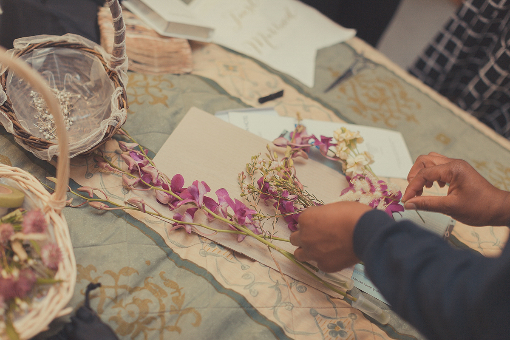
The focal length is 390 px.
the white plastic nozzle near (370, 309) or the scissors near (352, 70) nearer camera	white plastic nozzle
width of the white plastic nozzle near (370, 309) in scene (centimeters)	2
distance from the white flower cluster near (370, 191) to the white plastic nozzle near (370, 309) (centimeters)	17
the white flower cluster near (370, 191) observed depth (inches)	24
